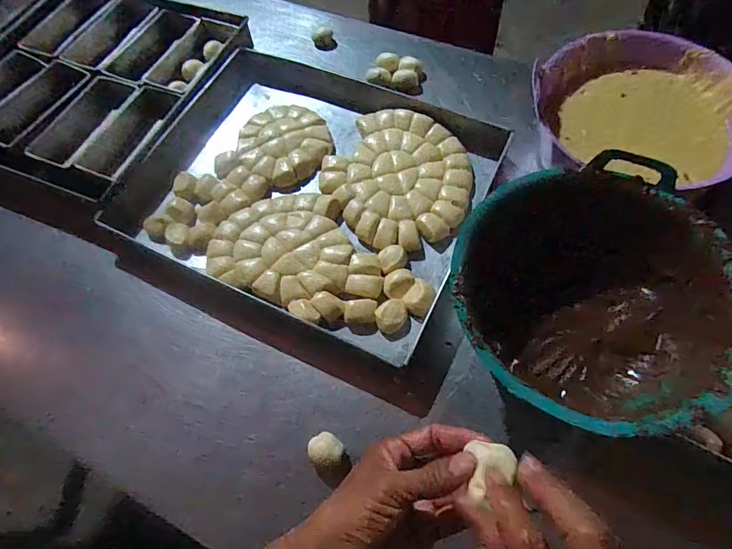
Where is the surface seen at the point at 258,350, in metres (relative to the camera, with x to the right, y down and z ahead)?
(-0.150, 0.106, 0.596)

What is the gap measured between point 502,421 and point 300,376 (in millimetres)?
267

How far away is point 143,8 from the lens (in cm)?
81.1

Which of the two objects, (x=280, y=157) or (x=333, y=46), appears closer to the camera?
(x=280, y=157)

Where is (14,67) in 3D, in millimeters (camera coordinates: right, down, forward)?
(-661, -388, 799)

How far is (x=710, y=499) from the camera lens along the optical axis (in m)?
0.474

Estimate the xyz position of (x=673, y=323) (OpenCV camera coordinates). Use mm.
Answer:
(370, 59, 516)

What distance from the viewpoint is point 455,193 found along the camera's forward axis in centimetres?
64.5

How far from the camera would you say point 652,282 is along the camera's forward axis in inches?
20.70

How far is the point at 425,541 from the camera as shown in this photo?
29.3 cm

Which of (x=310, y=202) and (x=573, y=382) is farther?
(x=310, y=202)

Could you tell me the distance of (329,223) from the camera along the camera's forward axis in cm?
64.7

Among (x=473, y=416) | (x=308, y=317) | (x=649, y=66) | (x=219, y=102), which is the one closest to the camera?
(x=473, y=416)

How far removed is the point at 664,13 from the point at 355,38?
3.527ft

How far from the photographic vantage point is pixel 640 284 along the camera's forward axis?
532 mm

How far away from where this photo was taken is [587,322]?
1.848ft

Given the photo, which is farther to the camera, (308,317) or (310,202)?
(310,202)

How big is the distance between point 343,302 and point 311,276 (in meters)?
0.059

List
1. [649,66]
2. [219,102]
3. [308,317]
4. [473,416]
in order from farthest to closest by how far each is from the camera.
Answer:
[219,102] > [649,66] > [308,317] > [473,416]

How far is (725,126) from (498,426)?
1.681ft

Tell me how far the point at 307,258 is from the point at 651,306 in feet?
1.465

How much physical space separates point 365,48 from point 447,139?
0.299 metres

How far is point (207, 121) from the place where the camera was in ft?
2.519
